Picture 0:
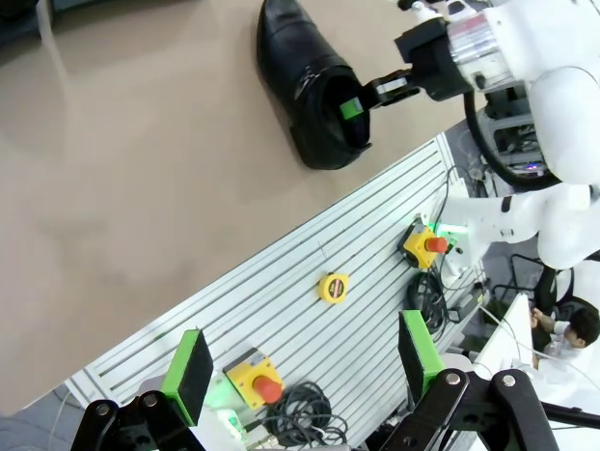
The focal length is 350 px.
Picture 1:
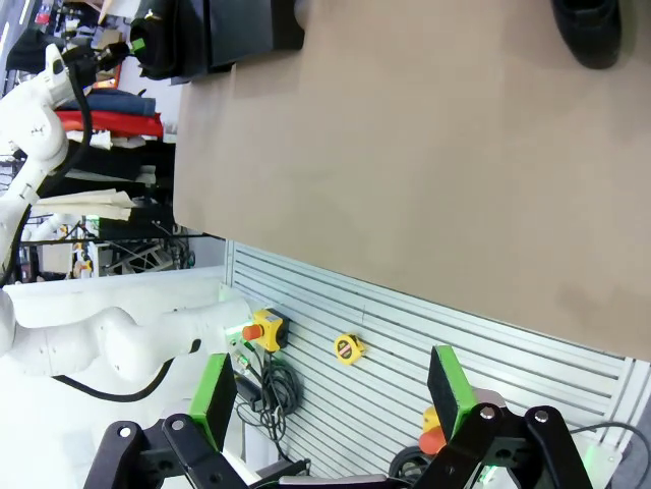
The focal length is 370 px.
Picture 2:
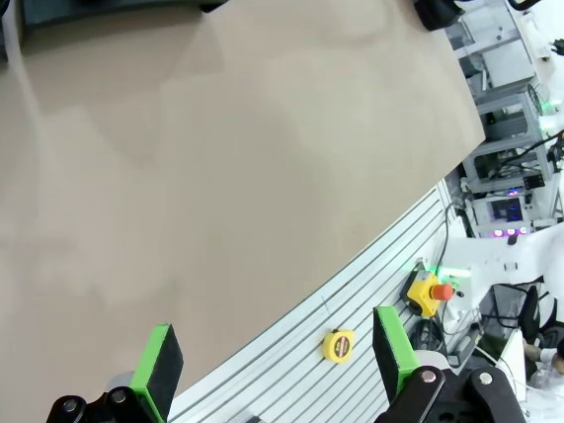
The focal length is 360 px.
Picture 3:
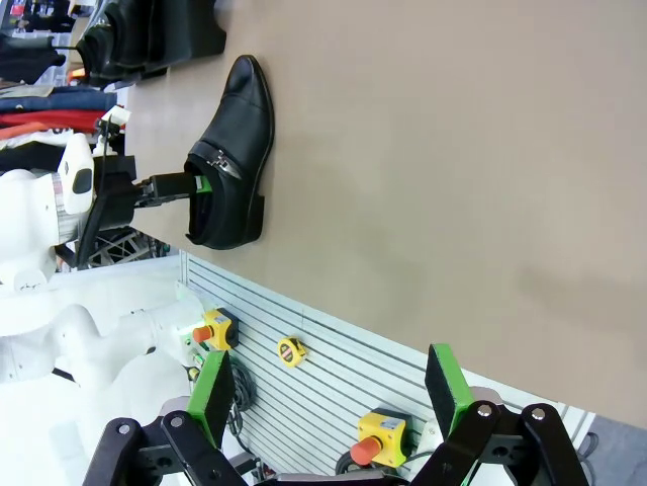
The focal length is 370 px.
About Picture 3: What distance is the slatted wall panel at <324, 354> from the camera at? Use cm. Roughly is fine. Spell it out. sixty-eight centimetres
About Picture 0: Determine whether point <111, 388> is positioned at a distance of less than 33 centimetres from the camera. no
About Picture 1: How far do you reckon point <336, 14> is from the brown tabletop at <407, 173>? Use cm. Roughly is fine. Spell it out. thirty centimetres
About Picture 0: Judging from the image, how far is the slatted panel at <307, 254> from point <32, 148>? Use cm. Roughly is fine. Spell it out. fifty-one centimetres
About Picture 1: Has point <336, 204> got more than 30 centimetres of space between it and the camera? yes
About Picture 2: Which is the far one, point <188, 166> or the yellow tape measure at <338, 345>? the yellow tape measure at <338, 345>
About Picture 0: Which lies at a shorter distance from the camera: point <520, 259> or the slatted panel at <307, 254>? the slatted panel at <307, 254>
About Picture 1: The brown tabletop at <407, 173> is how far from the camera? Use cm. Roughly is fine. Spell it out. forty-six centimetres
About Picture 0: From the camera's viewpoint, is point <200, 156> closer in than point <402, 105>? yes
